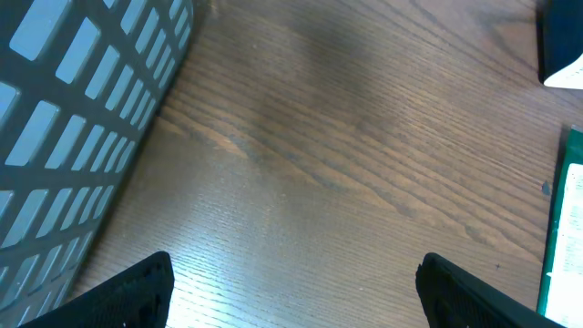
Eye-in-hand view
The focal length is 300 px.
From the camera, how far is the spot at (319,60)? In meters, please.
0.308m

Tell me the distance from the viewpoint to the spot at (456,252). In meters, please.
0.310m

Estimate how far from the lens the spot at (487,171) is. In meters, please.
0.325m

Distance of the spot at (248,139) from the lens? In meters, please.
0.288m

Depth of the spot at (561,269) from the viewer? In meters, please.
0.316m

